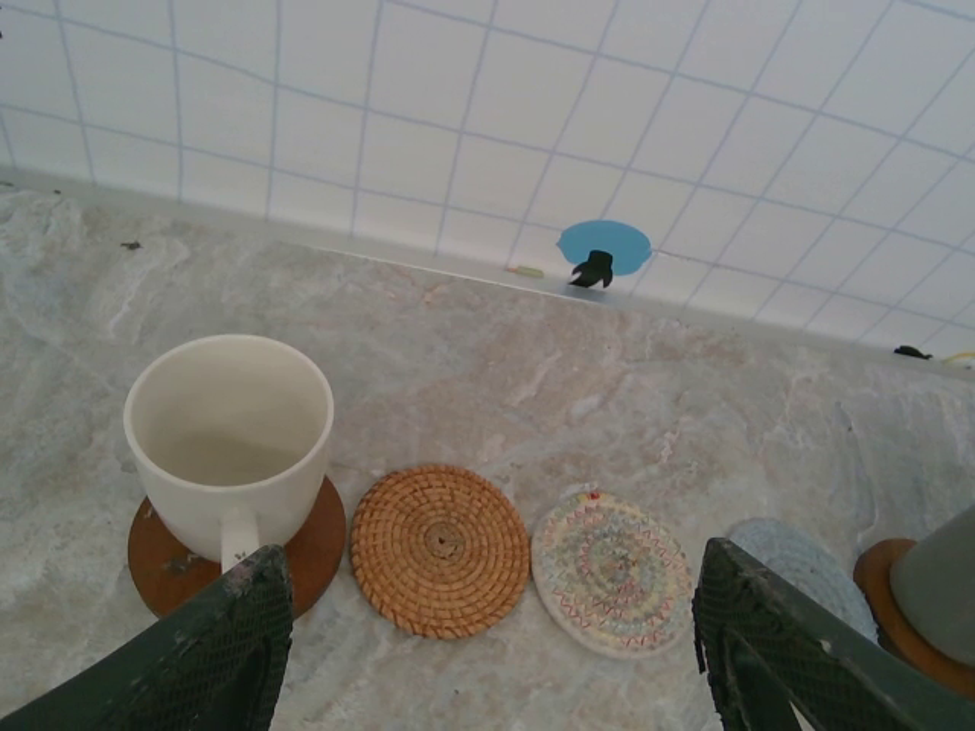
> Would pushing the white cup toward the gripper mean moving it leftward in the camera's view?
no
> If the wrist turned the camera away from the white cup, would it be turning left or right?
right
